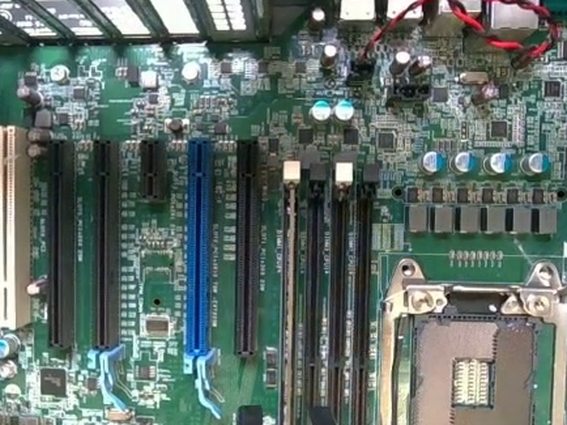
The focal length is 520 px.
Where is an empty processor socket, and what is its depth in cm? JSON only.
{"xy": [470, 373], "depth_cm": 21.5}
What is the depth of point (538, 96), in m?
0.211
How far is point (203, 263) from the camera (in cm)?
21.6
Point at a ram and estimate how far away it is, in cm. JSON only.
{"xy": [288, 343], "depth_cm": 22.1}
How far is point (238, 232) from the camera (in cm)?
21.7
